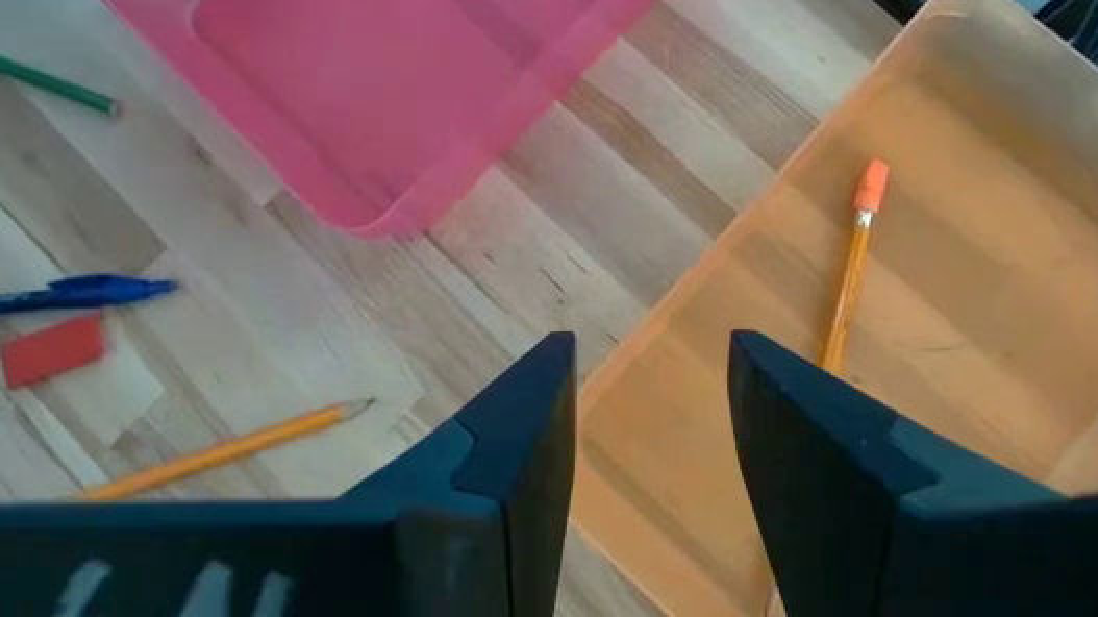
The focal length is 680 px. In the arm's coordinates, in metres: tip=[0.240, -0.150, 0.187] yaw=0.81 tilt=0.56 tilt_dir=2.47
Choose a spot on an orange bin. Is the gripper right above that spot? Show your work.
Orange bin: pixel (1021, 286)
Going straight down, the gripper lands at: (645, 372)
Offset right in the image ≈ 0.171 m
Offset up in the image ≈ 0.039 m
Image right, in the arm's axes = (cos(yaw), sin(yaw)) = (cos(0.81), sin(0.81)) = (0.689, 0.724)
Image up, in the arm's axes = (-sin(yaw), cos(yaw)) = (-0.724, 0.689)
Move = offset right · image right + offset up · image up = 0.171 · (0.689, 0.724) + 0.039 · (-0.724, 0.689) = (0.090, 0.151) m
New position = tip + move = (0.240, -0.150) + (0.090, 0.151) = (0.330, 0.001) m
Length of the move = √(0.090² + 0.151²) = 0.176 m
Lined up (within 0.02 m)? 0.176 ≥ 0.02, so no
